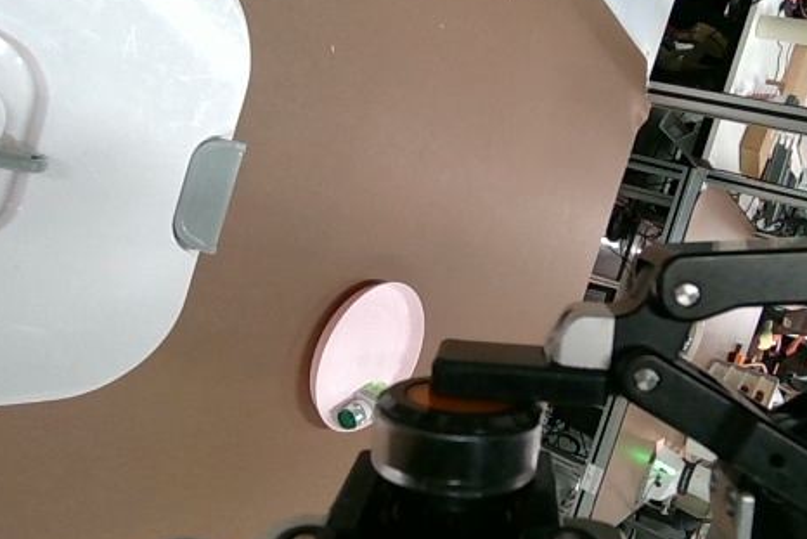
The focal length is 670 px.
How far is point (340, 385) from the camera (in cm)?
73.7
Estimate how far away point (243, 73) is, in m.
0.359
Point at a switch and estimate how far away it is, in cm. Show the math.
Pixel: (454, 444)
Edges: (373, 425), (537, 461)
Size in the image = √((537 − 373)² + (461 − 425)²) = 168 px
Physical size ≈ 3.5 cm
Distance = focal length × physical size / size in the image = 670 × 3.5 / 168 = 14.0 cm
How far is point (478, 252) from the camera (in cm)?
91.4
